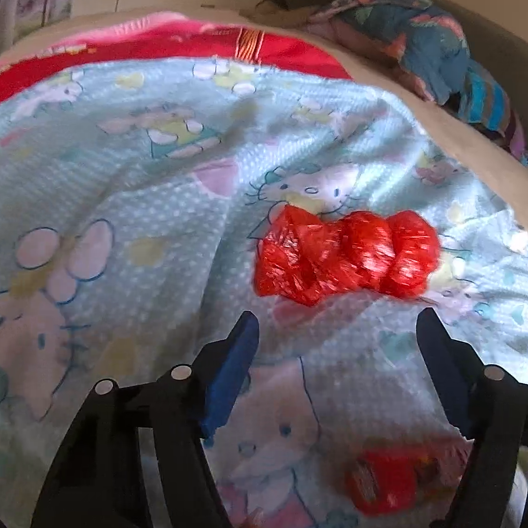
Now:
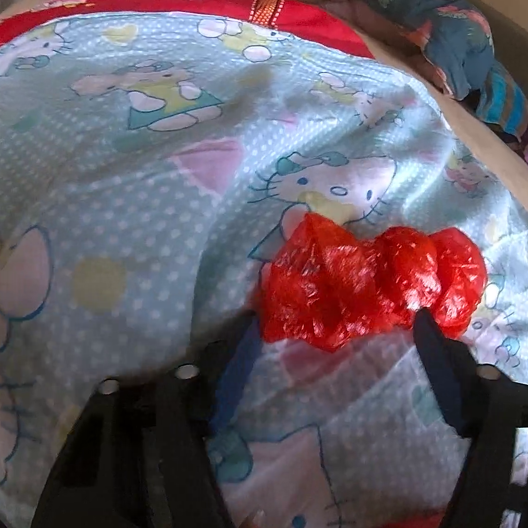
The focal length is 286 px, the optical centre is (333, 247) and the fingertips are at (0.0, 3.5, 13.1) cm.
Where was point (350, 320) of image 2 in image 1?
[322, 278]
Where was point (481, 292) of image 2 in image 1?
[437, 259]
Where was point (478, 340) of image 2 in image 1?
[450, 306]
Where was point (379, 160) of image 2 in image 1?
[345, 165]
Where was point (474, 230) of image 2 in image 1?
[435, 214]
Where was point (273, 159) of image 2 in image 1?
[262, 172]
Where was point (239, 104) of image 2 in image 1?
[232, 134]
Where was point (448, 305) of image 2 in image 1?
[401, 266]
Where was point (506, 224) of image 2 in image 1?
[473, 209]
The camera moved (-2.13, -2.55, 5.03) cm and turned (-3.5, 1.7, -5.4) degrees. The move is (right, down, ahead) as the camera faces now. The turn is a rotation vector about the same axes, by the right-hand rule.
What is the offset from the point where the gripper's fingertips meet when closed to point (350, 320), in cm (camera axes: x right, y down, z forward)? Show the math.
In image 1: (322, 278)
Lens distortion: small
With the camera's turn undone = (322, 278) rotated by (3.5, -1.7, 5.4) degrees = (312, 259)
Disparity in y = 259 - 320 = -61 px
Pixels from centre = 259 - 247 = 12 px
Depth = (focal length · move down - pixels from centre · move ahead) / disparity = (286 · (-2.55) - 12 · 5.03) / (-61) = (-729.3 - 60.36) / (-61) = -789.66 / (-61) = 12.9 cm
Right of the camera = (x - centre x) · depth / focal length = (350 - 333) · 12.9 / 286 = 0.8 cm
Down from the camera = (y - centre y) · depth / focal length = (320 - 247) · 12.9 / 286 = 3.3 cm
From the fingertips = (right, down, depth) - fingertips = (0.8, 3.3, 12.9) - (0.0, 3.5, 13.1) = (0.8, -0.2, -0.2) cm
Between the fingers? yes
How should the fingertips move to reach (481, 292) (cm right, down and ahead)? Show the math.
In image 1: (437, 259)
Lens distortion: too large to triangulate
Estimated depth ≈ 16.5 cm
Right of the camera ≈ 9.5 cm
Down from the camera ≈ 2.9 cm
From the fingertips = (right, down, depth) - fingertips = (9.5, 2.9, 16.5) - (0.0, 3.5, 13.1) = (9.5, -0.6, 3.4) cm
Between the fingers? no
